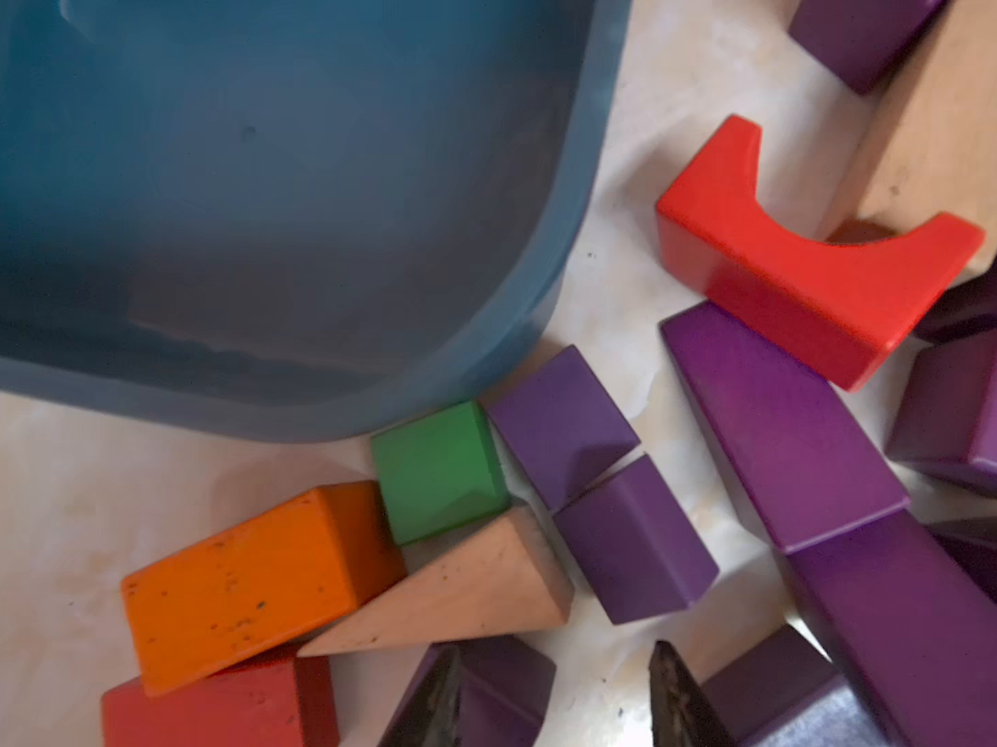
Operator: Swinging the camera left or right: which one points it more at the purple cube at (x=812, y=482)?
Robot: right
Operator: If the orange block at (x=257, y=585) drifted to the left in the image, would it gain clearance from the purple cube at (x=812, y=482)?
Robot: yes
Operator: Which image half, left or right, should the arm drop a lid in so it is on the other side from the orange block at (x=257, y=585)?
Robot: right
